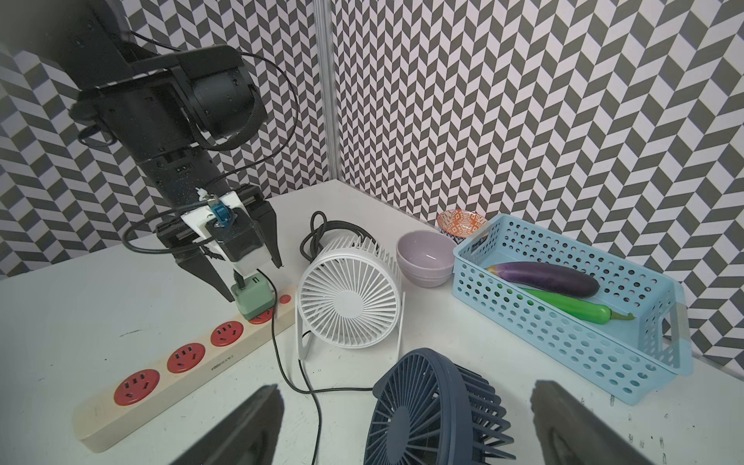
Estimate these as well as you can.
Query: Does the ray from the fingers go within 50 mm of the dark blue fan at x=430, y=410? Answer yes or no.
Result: no
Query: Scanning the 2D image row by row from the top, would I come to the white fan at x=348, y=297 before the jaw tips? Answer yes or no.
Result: Yes.
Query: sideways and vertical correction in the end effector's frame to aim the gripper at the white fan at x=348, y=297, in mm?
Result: The alignment correction needed for the white fan at x=348, y=297 in the gripper frame is 55 mm to the left and 108 mm down.
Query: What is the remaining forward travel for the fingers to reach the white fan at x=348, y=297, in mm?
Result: Roughly 190 mm.
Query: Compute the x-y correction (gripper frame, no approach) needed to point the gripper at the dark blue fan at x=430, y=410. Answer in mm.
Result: Shift 25 mm to the right and 100 mm down.
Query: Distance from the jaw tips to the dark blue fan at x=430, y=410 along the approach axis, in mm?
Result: Estimated 58 mm.
